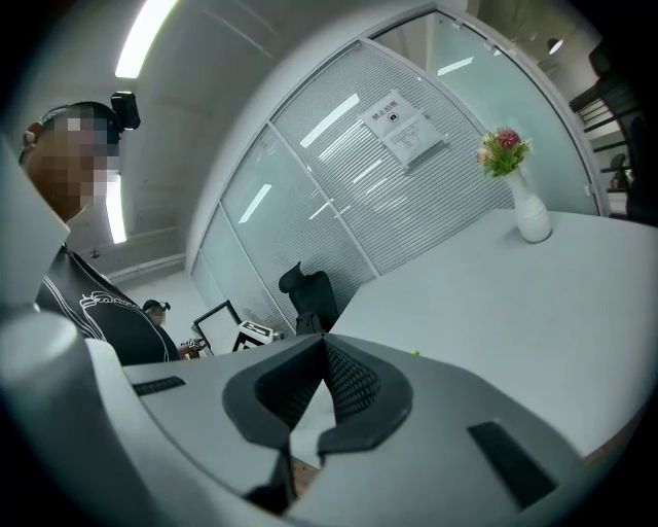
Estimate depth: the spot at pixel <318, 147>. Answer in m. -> About 1.020 meters.
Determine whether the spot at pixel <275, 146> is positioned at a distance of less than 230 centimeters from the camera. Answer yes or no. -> Yes.
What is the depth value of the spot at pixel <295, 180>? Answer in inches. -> About 46.1 inches.
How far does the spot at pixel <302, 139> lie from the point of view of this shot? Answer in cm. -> About 104.6 centimeters.
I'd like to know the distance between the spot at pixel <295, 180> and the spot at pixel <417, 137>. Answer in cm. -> About 93.9 centimeters.
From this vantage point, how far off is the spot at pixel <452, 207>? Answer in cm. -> About 77.6 centimeters.
